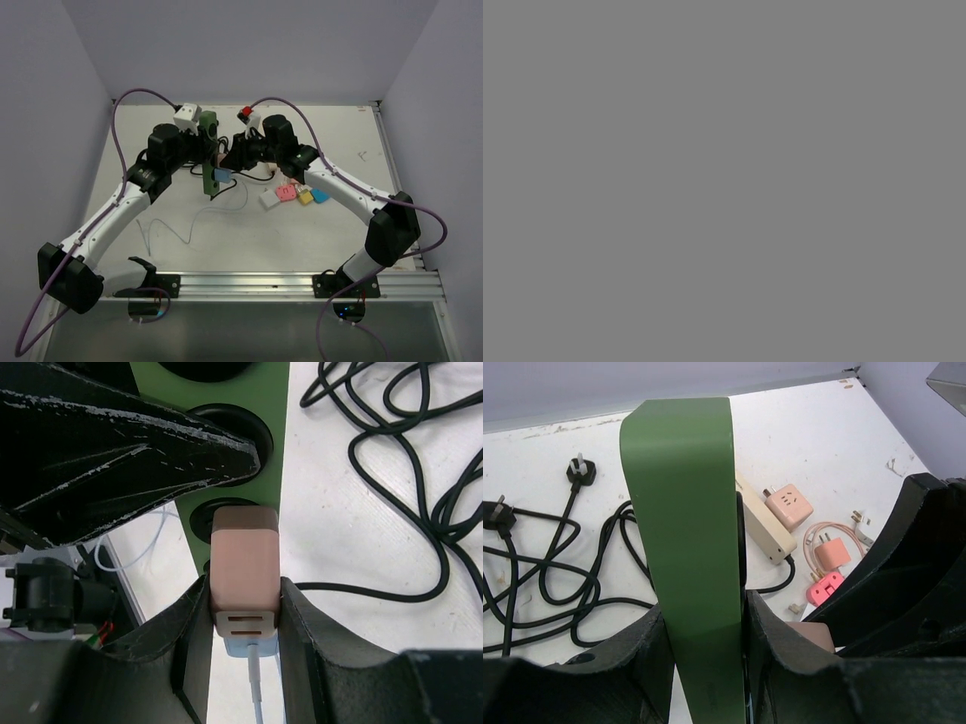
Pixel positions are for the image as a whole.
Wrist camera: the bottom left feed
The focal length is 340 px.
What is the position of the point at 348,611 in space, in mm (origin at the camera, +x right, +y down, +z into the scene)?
(108, 70, 344)

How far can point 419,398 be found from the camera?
344mm

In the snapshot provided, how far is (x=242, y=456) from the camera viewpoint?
0.115 m

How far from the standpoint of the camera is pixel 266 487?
139 millimetres

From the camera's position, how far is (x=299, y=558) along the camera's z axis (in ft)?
1.259

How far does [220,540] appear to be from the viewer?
5.20 inches

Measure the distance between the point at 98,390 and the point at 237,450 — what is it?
44 millimetres

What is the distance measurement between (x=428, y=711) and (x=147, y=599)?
501mm

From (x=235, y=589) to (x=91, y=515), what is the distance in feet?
0.196

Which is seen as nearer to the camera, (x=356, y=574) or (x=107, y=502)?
(x=107, y=502)

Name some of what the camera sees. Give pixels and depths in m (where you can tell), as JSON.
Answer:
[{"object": "plug", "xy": [243, 564], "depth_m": 0.128}, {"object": "white cable", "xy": [259, 704]}, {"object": "socket", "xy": [264, 426], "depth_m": 0.113}]

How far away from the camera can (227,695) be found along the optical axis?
0.064m

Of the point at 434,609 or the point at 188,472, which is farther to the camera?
the point at 434,609

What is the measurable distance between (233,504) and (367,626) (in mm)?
247

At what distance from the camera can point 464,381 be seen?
32.5cm

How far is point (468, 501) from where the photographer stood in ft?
0.997

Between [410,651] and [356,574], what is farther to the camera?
[356,574]

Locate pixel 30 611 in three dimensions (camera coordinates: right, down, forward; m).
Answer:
(-0.243, 0.079, 0.396)
